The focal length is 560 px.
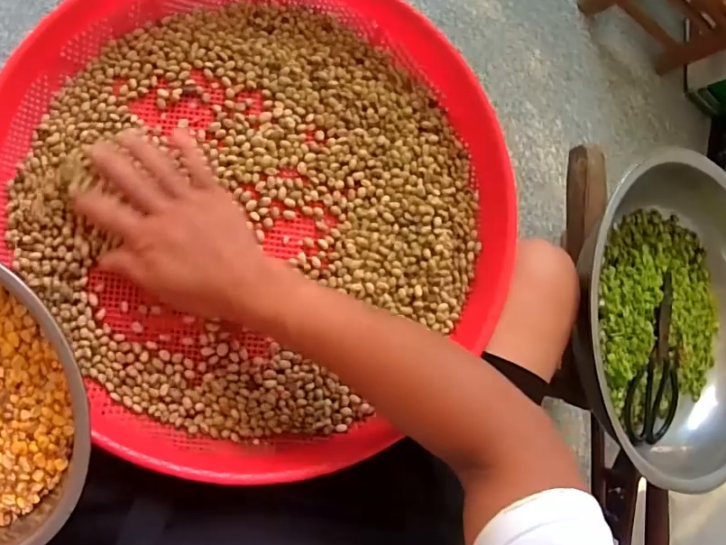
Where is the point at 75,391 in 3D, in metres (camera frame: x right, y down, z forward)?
(-0.166, 0.068, 0.286)

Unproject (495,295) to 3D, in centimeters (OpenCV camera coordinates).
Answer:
(12.3, 1.9, 50.2)

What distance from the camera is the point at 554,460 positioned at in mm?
324

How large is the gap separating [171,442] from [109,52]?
368 mm

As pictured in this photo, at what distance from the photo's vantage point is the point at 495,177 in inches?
20.15

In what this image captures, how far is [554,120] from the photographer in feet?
3.522

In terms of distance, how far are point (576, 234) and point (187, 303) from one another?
18.10 inches

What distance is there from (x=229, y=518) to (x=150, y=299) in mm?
198

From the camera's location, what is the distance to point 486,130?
1.675ft

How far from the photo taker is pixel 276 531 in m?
0.414

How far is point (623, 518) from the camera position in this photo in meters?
0.838

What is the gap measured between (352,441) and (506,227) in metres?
0.239

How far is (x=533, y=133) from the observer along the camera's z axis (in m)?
1.054

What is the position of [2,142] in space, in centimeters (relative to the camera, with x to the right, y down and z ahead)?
(-30.3, -12.4, 40.0)

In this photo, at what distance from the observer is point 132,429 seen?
16.35 inches

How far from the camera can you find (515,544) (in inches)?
10.63
